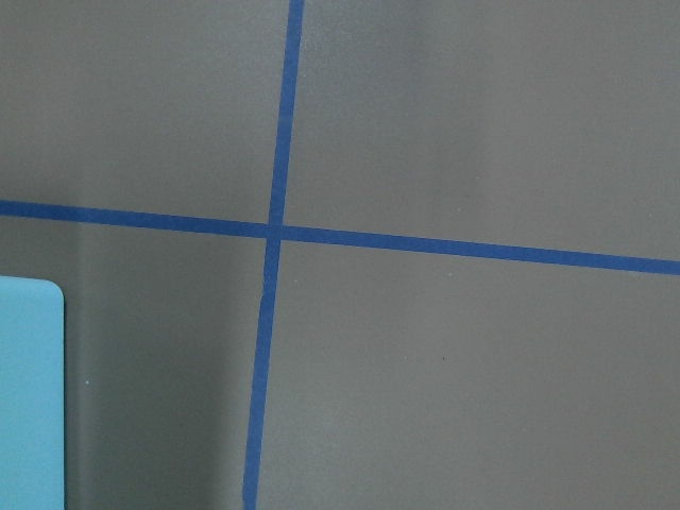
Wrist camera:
The straight-line distance between the surface at (524, 69) and the surface at (559, 315) is 7.2 inches.
Relative to the camera, the bin @ (27, 393) sits at a depth of 12.6 inches.
In the real scene, the bin @ (27, 393) and the surface at (548, 479) are separated by 14.4 inches, point to point.
The surface at (559, 315) sits 14.1 inches from the camera.
The surface at (37, 194) lies at roughly 13.0 inches from the camera.
The z-distance from the camera to the surface at (548, 479) is 14.0 inches.
From the viewpoint of this photo, the surface at (126, 232) is 13.2 inches away.
As the crow flies, the surface at (126, 232) to the surface at (541, 276) is 11.6 inches.
